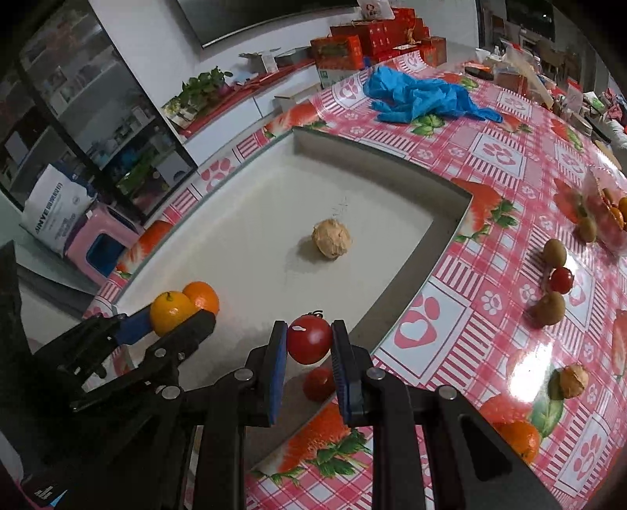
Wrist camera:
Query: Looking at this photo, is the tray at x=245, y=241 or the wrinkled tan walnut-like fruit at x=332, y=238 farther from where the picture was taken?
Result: tray
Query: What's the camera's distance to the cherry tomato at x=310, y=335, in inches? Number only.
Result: 4.4
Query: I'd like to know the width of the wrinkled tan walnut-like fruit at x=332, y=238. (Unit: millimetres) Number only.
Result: 25
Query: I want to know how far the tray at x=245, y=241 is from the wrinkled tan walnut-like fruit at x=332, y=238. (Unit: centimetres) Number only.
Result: 9.3
